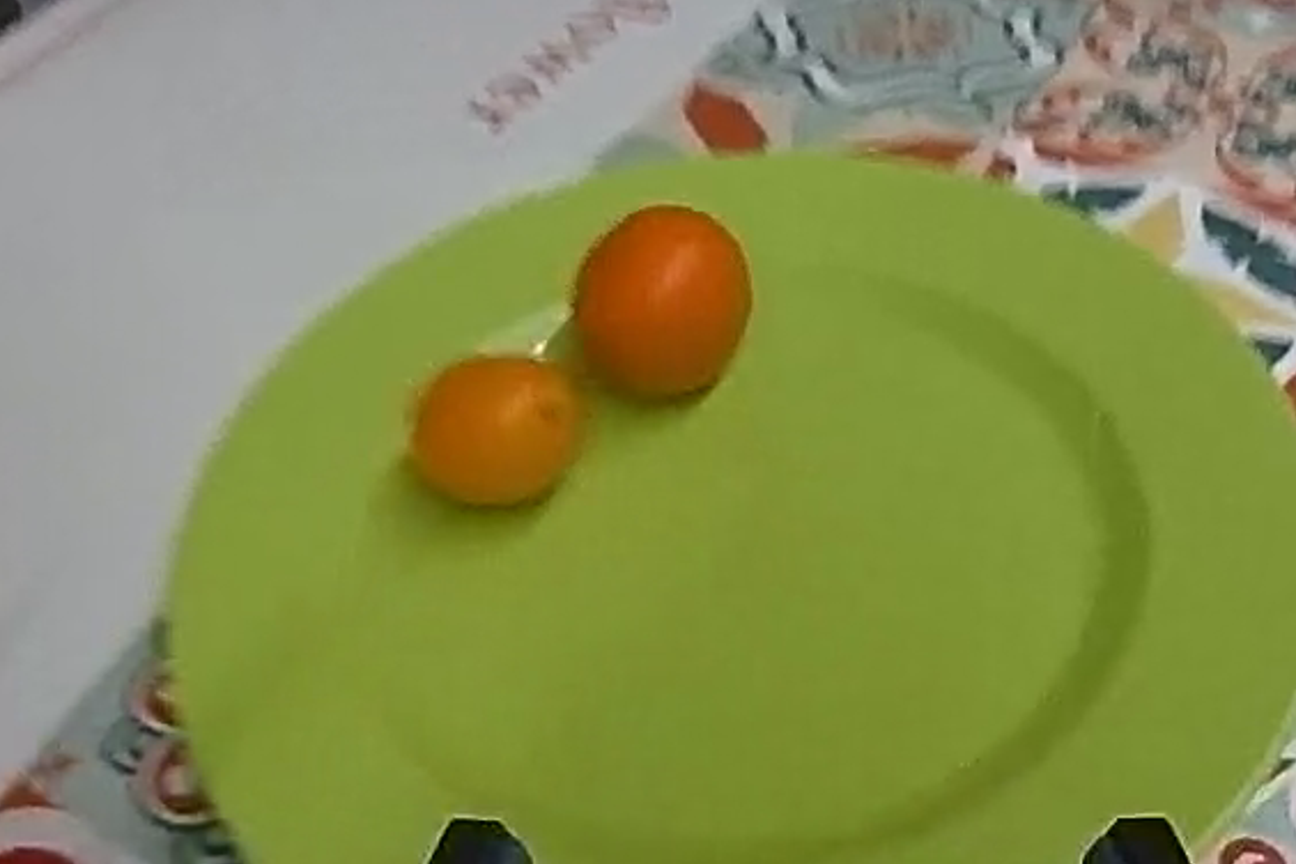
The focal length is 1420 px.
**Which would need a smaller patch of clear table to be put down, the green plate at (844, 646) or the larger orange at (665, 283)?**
the larger orange

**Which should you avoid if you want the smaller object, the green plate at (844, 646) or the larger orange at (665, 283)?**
the green plate

